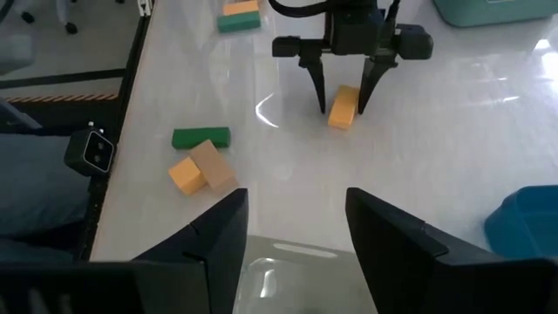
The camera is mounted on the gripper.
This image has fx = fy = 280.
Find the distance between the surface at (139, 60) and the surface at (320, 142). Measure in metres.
around 0.332 metres
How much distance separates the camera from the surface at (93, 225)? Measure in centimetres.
around 33.6 centimetres
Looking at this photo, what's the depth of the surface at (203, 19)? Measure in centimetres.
around 50.3 centimetres
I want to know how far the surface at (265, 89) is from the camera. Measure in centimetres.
around 41.6 centimetres
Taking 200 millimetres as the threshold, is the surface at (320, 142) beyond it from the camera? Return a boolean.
true
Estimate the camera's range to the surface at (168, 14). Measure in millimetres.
around 518 millimetres
